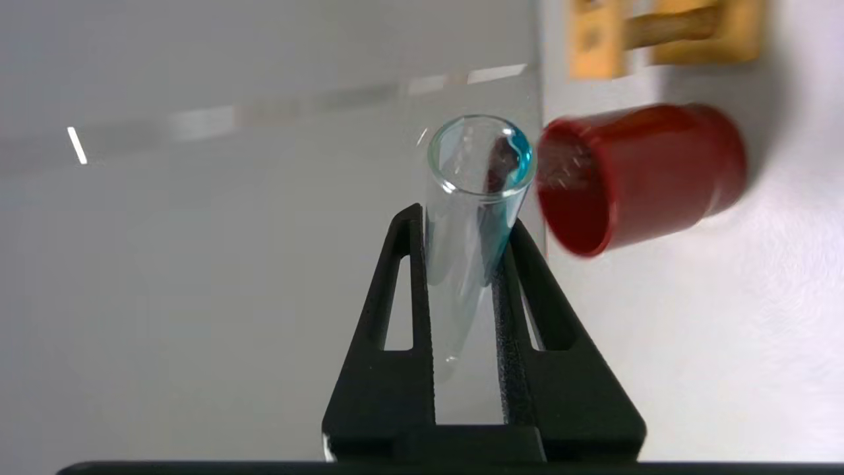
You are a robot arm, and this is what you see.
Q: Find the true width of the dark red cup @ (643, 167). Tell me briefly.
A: 7.3 cm wide.
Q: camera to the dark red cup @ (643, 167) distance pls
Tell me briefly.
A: Its depth is about 21.7 cm.
